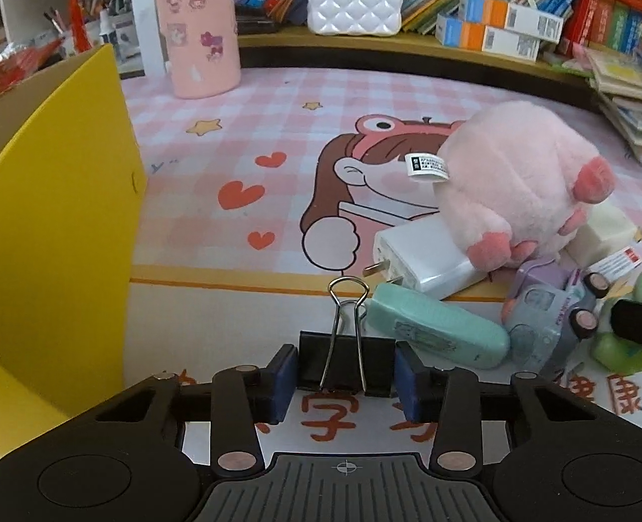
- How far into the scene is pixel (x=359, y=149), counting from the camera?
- About 29.8 centimeters.
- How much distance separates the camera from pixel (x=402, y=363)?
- About 12.1 centimeters.
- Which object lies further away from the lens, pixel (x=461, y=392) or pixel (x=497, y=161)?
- Pixel (x=497, y=161).
